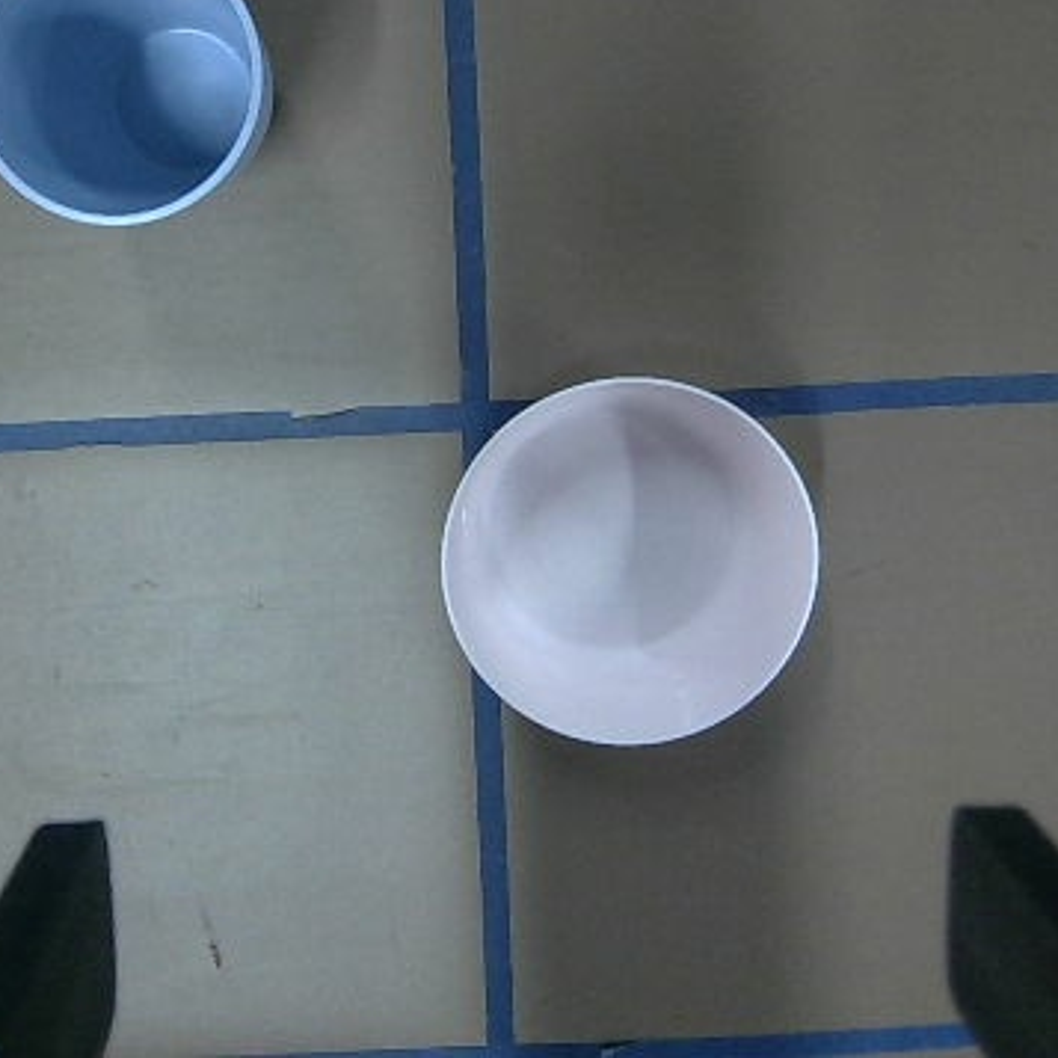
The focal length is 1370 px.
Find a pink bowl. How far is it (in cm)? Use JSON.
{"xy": [632, 561], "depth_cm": 47.9}
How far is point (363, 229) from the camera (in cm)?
47.0
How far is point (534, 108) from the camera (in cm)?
46.4
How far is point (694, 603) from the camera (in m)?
0.48
